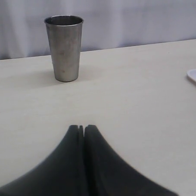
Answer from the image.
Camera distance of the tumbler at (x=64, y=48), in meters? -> 0.470 m.
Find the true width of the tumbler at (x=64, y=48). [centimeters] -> 7.2 cm.
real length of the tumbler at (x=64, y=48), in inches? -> 6.3 in.
